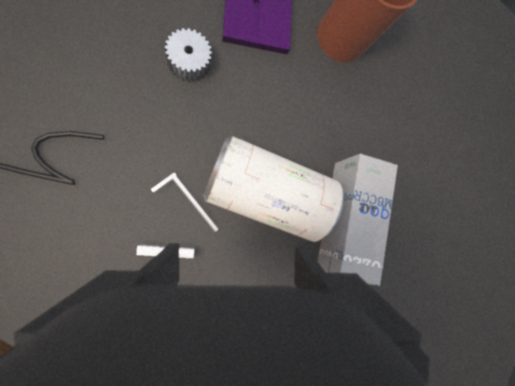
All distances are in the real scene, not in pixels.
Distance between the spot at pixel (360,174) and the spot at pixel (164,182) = 19.5 cm
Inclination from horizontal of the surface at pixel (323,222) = 29°
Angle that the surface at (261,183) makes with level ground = 9°
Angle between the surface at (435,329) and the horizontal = 0°
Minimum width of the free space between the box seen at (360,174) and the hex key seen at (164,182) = 11.6 cm
